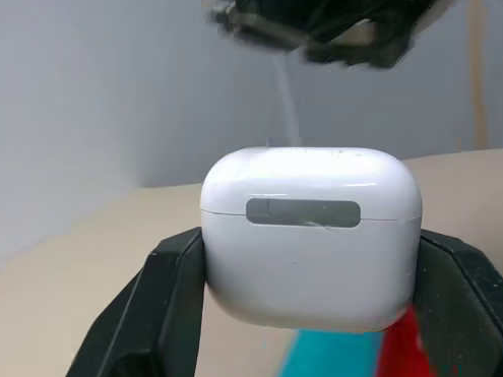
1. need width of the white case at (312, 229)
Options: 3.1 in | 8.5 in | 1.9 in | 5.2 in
1.9 in
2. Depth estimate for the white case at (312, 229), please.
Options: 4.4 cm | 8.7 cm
8.7 cm
